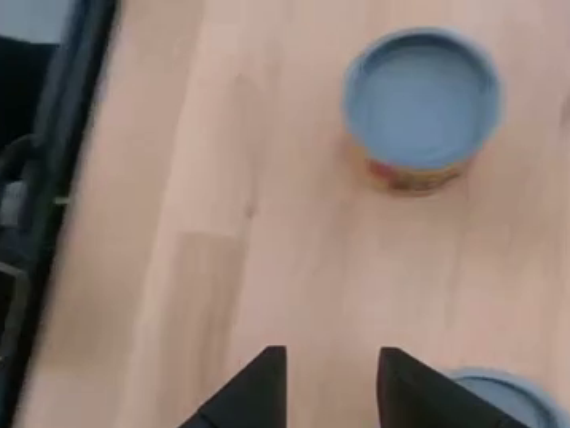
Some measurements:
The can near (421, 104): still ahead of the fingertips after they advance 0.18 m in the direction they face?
No

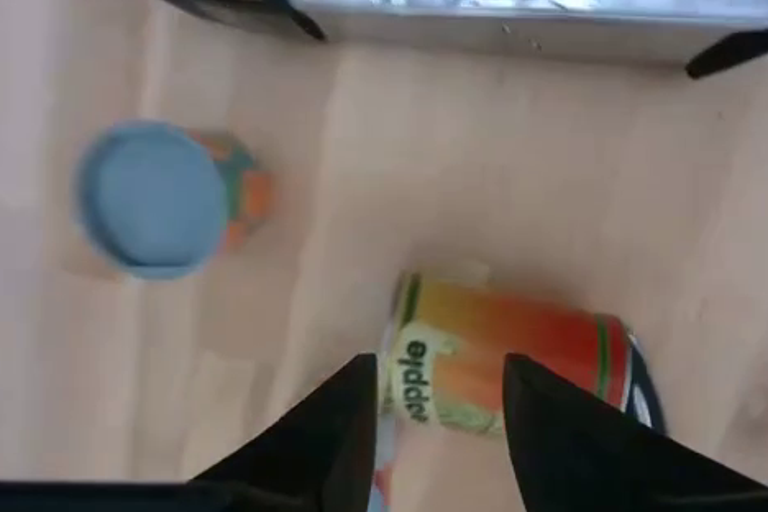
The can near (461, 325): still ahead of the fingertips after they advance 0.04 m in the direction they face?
Yes

